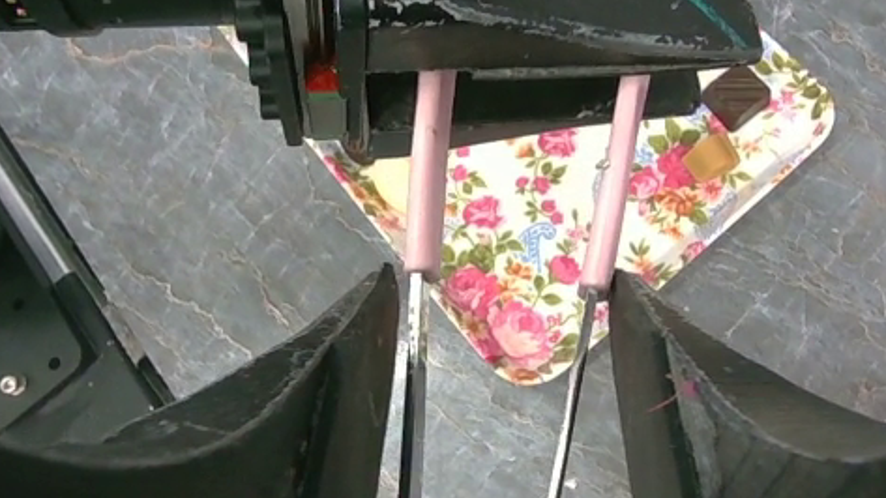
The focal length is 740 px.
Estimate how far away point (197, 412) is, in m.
0.08
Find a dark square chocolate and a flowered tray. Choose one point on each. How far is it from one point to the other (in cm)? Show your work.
Dark square chocolate: at (737, 94), depth ≈ 35.9 cm
Flowered tray: at (521, 195), depth ≈ 37.0 cm
Offset across the image ≈ 11.7 cm
Depth offset = 37.0 - 35.9 = 1.1 cm
Distance = √(offset across the image² + depth offset²) = √(11.7² + 1.1²) = 11.8 cm
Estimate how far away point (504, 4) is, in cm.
13.6
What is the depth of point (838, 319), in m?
0.34
